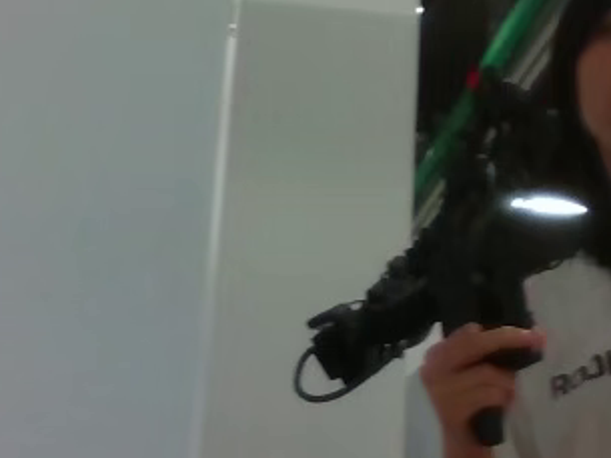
Prompt: Estimate the camera's range to pixel (x=227, y=181). Answer in a sentence.
Response: From where the picture was taken, pixel (x=227, y=181) is about 2.0 metres away.

Prompt: What is the distance between the camera and pixel (x=323, y=193)? Tell me briefly.
Response: Pixel (x=323, y=193) has a depth from the camera of 2.1 metres.

Prompt: Need to know if pixel (x=481, y=403) is further from the camera than pixel (x=609, y=277). Return a boolean.
Response: false

Prompt: Judging from the image, how far is pixel (x=481, y=403) from pixel (x=323, y=193)? Tell me briefly.
Response: The distance of pixel (x=481, y=403) from pixel (x=323, y=193) is about 1.1 metres.

Prompt: If I'm looking through this camera, how far away is pixel (x=559, y=341)? Tell me briefly.
Response: The picture puts pixel (x=559, y=341) at a depth of 1.2 metres.

Prompt: Give the 3D distance separating pixel (x=387, y=91) and pixel (x=227, y=181). Tell me briefly.
Response: The straight-line distance between pixel (x=387, y=91) and pixel (x=227, y=181) is 0.3 metres.

Prompt: please estimate depth for pixel (x=365, y=151)
Tell me briefly.
Response: The picture puts pixel (x=365, y=151) at a depth of 2.1 metres.

Prompt: In three-dimensional space, how far apart are pixel (x=365, y=151) and pixel (x=559, y=341)? Tell me briefly.
Response: The 3D distance between pixel (x=365, y=151) and pixel (x=559, y=341) comes to 0.9 metres.

